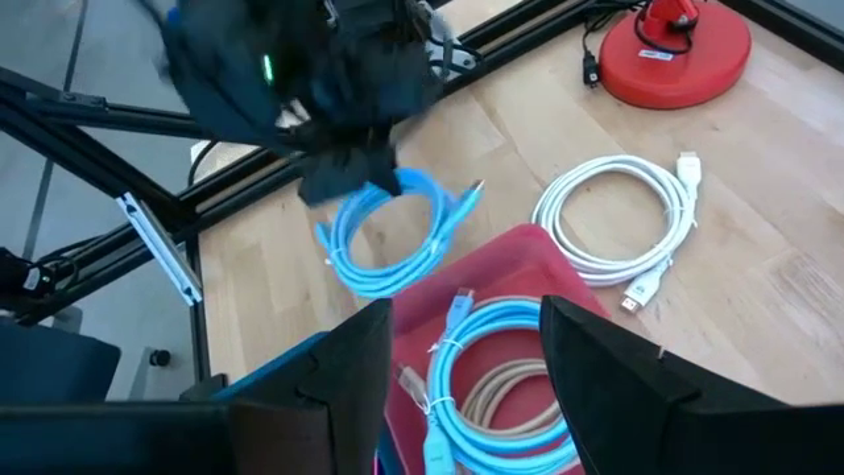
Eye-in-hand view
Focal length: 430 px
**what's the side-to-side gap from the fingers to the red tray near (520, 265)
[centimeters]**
right 8.1

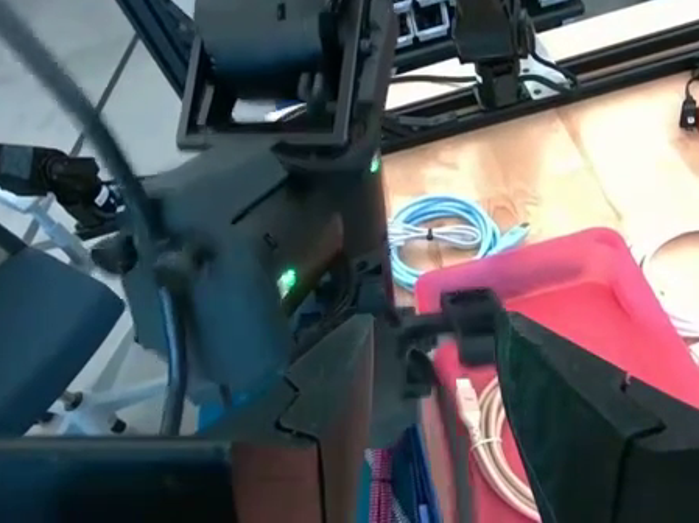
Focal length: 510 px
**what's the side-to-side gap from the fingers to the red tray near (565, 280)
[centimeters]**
right 16.4

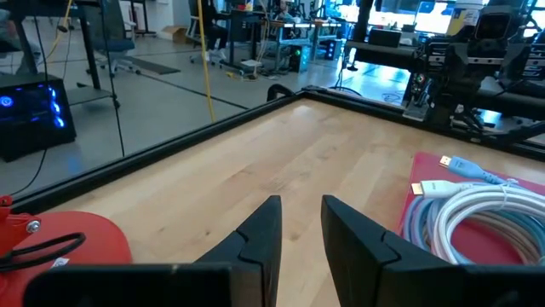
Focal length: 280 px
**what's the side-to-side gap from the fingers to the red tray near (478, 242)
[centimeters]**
right 23.2

